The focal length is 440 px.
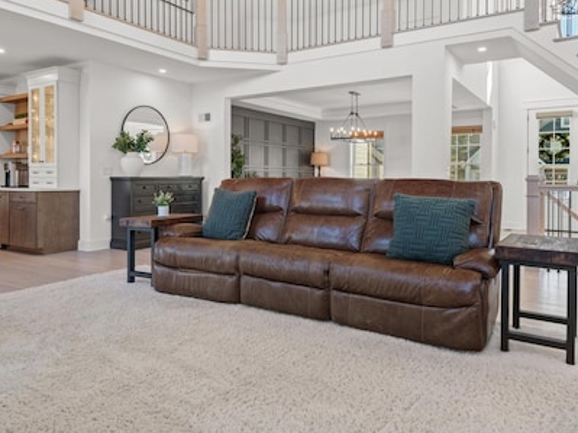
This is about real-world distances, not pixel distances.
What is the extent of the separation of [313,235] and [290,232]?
0.23 meters

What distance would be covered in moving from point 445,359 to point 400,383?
1.37 feet

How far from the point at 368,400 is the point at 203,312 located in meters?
1.59

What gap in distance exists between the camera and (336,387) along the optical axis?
2.14m

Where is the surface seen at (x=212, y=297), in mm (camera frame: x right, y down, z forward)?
(-599, 623, 3499)

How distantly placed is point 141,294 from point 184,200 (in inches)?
133

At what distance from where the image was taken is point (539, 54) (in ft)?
15.9

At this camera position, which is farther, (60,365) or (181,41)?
(181,41)

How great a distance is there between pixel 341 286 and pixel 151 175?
4715 mm

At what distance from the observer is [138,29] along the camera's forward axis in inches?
211

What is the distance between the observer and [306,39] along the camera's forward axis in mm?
7752

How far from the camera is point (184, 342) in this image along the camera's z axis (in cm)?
270

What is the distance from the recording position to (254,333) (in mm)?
2830

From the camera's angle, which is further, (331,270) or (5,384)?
(331,270)

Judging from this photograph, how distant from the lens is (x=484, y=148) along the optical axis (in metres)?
8.14

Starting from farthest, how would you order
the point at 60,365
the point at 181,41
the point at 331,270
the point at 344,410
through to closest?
the point at 181,41
the point at 331,270
the point at 60,365
the point at 344,410

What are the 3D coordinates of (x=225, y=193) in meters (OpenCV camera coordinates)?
(-0.58, -0.22, 4.00)

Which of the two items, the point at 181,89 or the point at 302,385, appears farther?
the point at 181,89

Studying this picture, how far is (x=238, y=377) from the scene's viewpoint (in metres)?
2.24

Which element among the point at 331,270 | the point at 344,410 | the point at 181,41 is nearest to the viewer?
the point at 344,410

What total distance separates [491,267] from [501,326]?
34 centimetres

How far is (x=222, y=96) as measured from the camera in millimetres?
7152

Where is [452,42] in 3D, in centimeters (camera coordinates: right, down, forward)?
(198, -210, 515)
